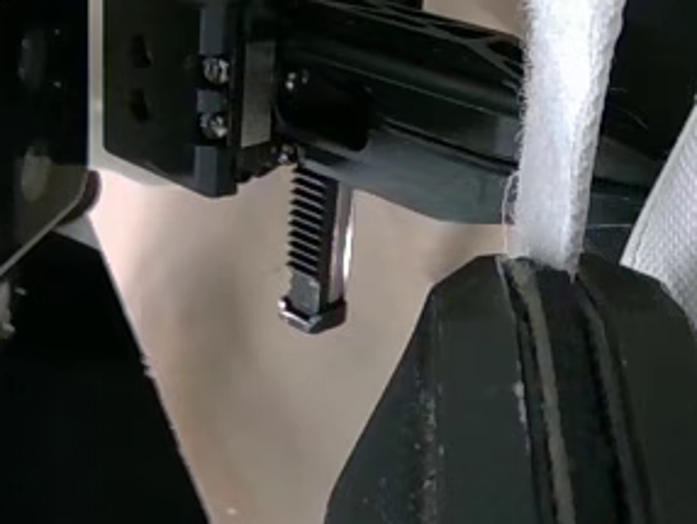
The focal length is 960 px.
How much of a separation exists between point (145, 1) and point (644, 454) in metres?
0.12

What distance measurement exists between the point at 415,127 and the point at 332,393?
110 millimetres

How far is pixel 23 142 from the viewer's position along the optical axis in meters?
0.15

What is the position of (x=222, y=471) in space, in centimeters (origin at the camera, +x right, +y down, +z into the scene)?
(-3.7, 6.3, 29.7)

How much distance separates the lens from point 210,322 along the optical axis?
0.31 m

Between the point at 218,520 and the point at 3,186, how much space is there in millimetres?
175

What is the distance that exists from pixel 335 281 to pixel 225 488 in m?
0.12

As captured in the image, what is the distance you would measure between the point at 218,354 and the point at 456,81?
179 millimetres

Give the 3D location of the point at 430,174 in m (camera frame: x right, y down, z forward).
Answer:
(0.014, -0.015, 0.155)

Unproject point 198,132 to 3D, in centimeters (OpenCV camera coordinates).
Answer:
(-2.5, -2.2, 16.2)

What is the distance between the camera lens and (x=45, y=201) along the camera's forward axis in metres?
0.16

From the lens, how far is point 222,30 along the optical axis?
151 mm

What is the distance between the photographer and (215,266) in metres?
0.31

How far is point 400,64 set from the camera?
0.15 metres

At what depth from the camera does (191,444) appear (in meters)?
0.32

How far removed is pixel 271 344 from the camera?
0.911 ft

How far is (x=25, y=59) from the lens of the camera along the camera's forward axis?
143 millimetres

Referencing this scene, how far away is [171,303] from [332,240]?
0.520 ft
